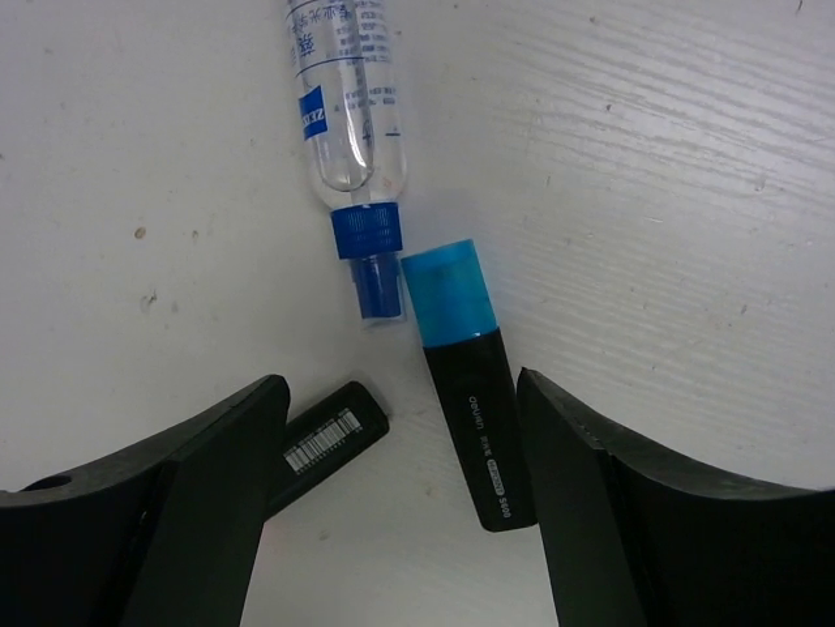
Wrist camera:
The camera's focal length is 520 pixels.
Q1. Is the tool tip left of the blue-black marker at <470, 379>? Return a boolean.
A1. true

